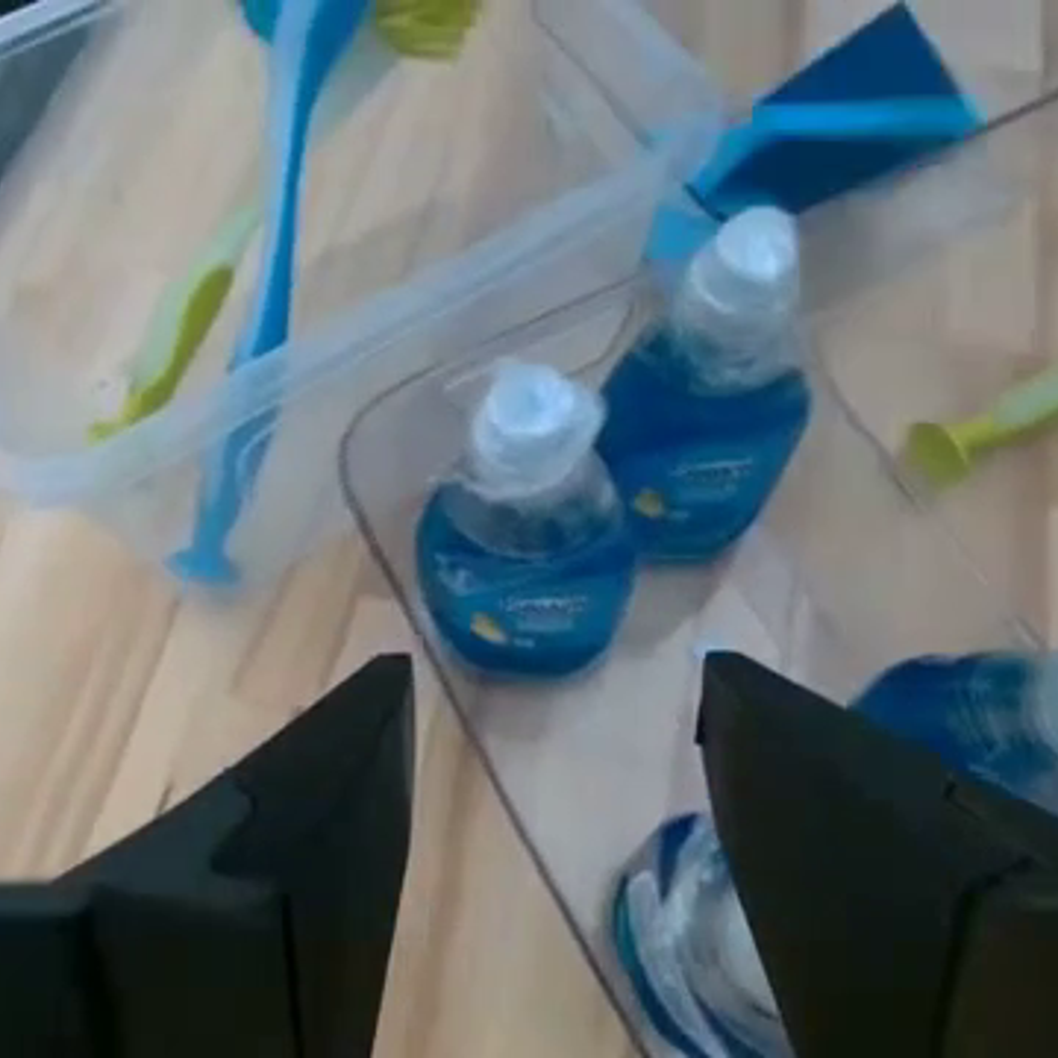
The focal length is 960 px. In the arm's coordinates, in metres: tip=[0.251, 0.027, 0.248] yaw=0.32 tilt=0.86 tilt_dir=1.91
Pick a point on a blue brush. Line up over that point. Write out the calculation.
Blue brush: at (310, 54)
Where the gripper would land: (526, 952)
Error right in the picture ≈ -0.072 m
Error up in the picture ≈ 0.273 m
Picture right, in the arm's axes = (cos(yaw), sin(yaw)) = (cos(0.32), sin(0.32)) = (0.949, 0.315)
Picture up, in the arm's axes = (-sin(yaw), cos(yaw)) = (-0.315, 0.949)
Move = error right × picture right + error up × picture up = -0.072 × (0.949, 0.315) + 0.273 × (-0.315, 0.949) = (-0.154, 0.236) m
Target = tip + move = (0.251, 0.027) + (-0.154, 0.236) = (0.097, 0.263) m
Distance to move = √((-0.154)² + 0.236²) = 0.282 m
Lined up before the move (within 0.02 m)? 0.282 ≥ 0.02, so no
